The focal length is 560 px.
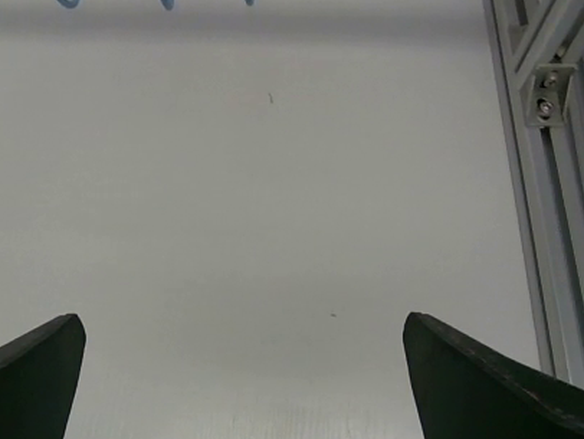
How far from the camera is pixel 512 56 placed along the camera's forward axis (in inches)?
22.18

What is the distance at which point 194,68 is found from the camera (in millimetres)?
615

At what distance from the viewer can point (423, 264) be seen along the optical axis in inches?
20.08

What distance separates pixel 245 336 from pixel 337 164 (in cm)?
19.2

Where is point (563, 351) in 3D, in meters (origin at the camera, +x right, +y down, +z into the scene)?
(0.210, 0.104, 0.446)

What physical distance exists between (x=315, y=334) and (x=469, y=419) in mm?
376

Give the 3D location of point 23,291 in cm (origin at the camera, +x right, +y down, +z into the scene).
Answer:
(-24.8, 6.6, 49.6)

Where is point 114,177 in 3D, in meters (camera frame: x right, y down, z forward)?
(-0.178, -0.041, 0.552)

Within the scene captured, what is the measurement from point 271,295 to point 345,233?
9.1 centimetres

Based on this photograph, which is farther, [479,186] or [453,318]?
[479,186]

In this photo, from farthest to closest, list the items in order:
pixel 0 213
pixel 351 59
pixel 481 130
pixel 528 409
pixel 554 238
pixel 351 59 → pixel 481 130 → pixel 0 213 → pixel 554 238 → pixel 528 409

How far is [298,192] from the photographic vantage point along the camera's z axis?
0.544 metres

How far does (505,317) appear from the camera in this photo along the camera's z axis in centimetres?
48.7

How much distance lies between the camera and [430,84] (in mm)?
602

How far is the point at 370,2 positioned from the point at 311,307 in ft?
1.205

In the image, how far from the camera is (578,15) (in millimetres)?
471

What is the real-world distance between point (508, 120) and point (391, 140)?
0.370 feet

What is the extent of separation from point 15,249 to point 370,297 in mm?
336

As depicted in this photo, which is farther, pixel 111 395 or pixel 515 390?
pixel 111 395

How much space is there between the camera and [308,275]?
1.656 feet

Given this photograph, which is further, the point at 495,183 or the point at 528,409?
the point at 495,183

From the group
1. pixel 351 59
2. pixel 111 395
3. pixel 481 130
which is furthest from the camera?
pixel 351 59

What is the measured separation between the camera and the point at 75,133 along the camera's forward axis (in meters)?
0.577
